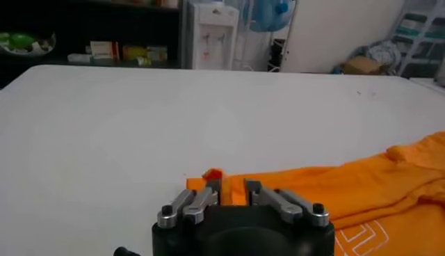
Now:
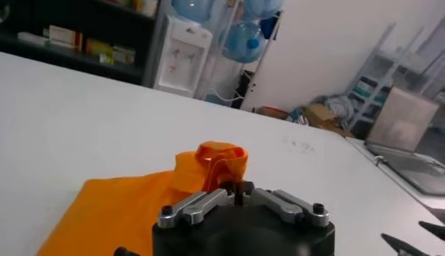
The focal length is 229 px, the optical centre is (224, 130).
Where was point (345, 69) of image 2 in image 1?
[383, 12]
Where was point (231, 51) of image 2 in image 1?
[259, 21]
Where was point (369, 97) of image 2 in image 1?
[418, 35]
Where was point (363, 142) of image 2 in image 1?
[432, 79]
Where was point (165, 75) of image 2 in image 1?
[200, 63]
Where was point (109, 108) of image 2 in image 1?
[186, 93]
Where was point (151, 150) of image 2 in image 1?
[237, 120]
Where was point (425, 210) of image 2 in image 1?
out of view
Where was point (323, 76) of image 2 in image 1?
[359, 26]
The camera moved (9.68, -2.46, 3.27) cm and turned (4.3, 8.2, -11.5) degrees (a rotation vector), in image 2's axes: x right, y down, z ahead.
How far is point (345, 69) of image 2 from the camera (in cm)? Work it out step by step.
Same point in image 1: (383, 12)
Lens distortion: small
With the camera's turn undone = (383, 12) rotated by (-4.3, -8.2, 11.5) degrees = (351, 69)
Disparity in x = 351 - 345 = 6 px, too small to triangulate
Depth by eye ~ 240.9 cm
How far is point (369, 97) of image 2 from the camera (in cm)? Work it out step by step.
Same point in image 1: (418, 35)
Lens distortion: small
With the camera's turn undone = (418, 35) rotated by (-4.3, -8.2, 11.5) degrees = (376, 95)
Disparity in x = 376 - 369 = 7 px, too small to triangulate
Depth by eye ~ 234.6 cm
